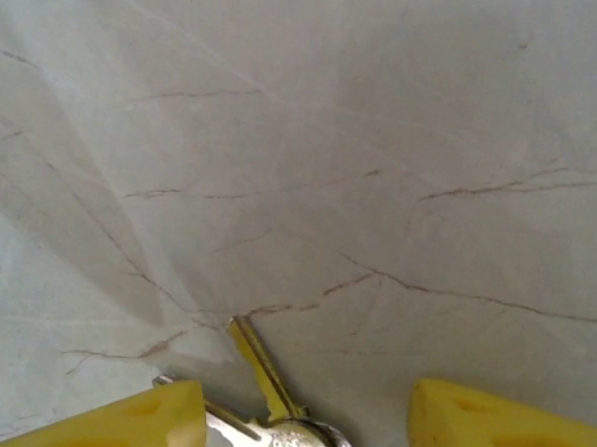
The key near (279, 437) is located 1 centimeter from the end effector's fingertips.
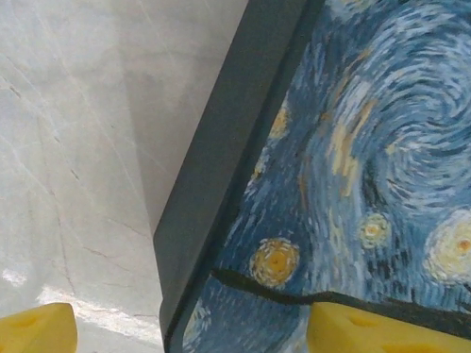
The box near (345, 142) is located 6 centimeters from the end effector's fingertips.
